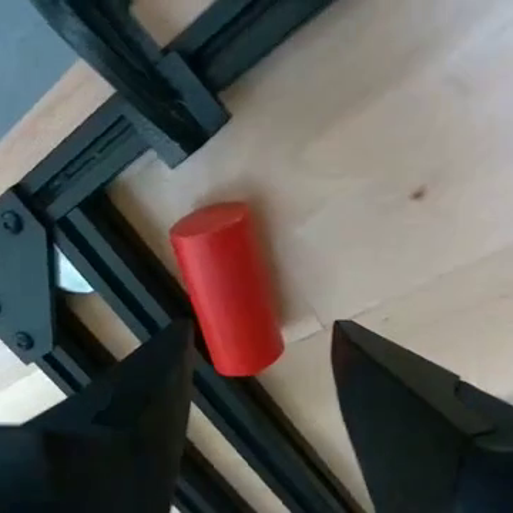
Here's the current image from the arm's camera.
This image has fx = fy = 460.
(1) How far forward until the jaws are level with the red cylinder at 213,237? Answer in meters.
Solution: Approximately 0.051 m.
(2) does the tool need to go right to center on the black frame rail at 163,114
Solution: no
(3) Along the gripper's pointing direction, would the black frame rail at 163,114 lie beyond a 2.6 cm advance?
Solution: yes
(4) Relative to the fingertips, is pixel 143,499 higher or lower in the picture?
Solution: Lower.
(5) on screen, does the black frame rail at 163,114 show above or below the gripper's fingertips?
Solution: Above.
